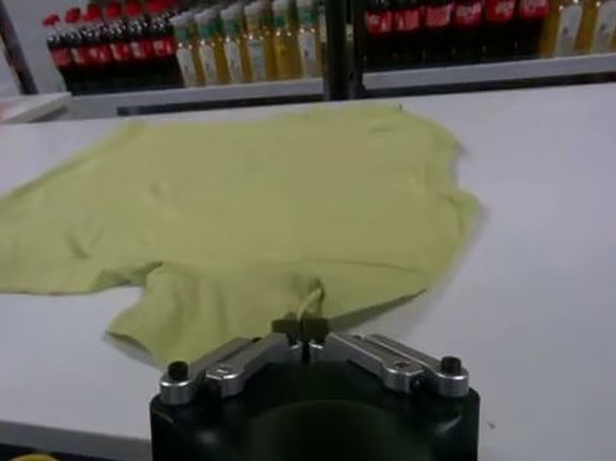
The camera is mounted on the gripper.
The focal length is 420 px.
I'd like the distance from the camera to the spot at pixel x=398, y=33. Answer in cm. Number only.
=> 106.6
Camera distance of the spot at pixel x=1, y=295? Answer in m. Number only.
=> 0.321
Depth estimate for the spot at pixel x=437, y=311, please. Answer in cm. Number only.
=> 26.7
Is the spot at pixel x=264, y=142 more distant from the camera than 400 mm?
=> Yes
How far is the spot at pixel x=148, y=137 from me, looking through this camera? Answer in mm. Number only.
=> 619
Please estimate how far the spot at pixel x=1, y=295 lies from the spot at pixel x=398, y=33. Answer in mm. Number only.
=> 1042
